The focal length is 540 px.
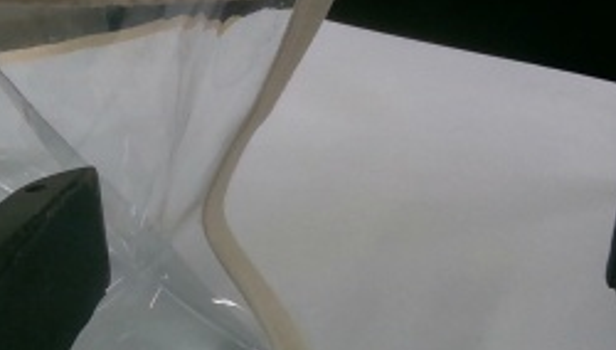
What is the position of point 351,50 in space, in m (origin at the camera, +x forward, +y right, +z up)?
(0.583, 0.047, 0.137)

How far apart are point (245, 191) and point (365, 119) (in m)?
0.146

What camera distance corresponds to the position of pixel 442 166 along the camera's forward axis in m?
0.348

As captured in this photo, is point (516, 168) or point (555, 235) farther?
point (516, 168)

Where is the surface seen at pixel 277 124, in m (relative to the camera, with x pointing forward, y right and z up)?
(0.384, -0.022, 0.037)

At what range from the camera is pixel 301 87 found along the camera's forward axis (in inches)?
18.19

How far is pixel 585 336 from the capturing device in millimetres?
221

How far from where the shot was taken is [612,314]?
0.771ft

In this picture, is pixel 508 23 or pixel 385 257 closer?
pixel 385 257

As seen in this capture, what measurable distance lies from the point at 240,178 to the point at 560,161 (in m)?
0.224

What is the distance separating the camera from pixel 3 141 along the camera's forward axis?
1.042 ft

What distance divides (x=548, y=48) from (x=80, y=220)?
0.616 meters

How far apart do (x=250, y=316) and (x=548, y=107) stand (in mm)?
372

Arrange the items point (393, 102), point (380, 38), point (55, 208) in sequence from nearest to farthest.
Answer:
1. point (55, 208)
2. point (393, 102)
3. point (380, 38)

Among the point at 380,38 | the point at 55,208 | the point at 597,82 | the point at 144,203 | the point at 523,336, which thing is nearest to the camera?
the point at 55,208

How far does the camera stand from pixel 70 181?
84mm

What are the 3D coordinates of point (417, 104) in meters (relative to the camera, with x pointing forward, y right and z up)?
(0.446, 0.091, 0.059)

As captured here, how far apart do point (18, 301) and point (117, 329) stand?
0.473 feet

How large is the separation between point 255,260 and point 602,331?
0.149 metres

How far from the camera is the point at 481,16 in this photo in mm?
617

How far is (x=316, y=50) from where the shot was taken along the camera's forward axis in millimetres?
570

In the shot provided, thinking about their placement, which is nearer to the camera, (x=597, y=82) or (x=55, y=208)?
(x=55, y=208)

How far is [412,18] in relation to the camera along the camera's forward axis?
0.659m
